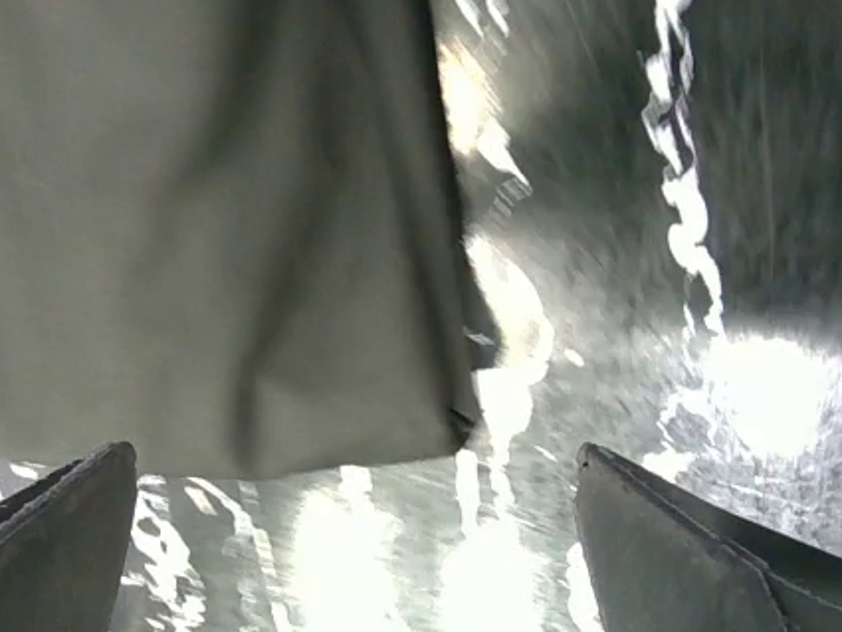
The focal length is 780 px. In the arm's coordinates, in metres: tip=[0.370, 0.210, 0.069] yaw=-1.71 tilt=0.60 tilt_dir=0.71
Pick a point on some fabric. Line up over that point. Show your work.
Fabric: at (127, 119)
Where the gripper would land: (454, 347)
Error right in the image ≈ -0.093 m
Error up in the image ≈ 0.049 m
Image right, in the arm's axes = (cos(yaw), sin(yaw)) = (cos(-1.71), sin(-1.71)) = (-0.139, -0.990)
Image up, in the arm's axes = (-sin(yaw), cos(yaw)) = (0.990, -0.139)
Move = error right × image right + error up × image up = -0.093 × (-0.139, -0.990) + 0.049 × (0.990, -0.139) = (0.061, 0.085) m
New position = tip + move = (0.370, 0.210) + (0.061, 0.085) = (0.431, 0.295) m
Distance to move = √(0.061² + 0.085²) = 0.105 m
Already lined up (within 0.02 m)? 0.105 ≥ 0.02, so no
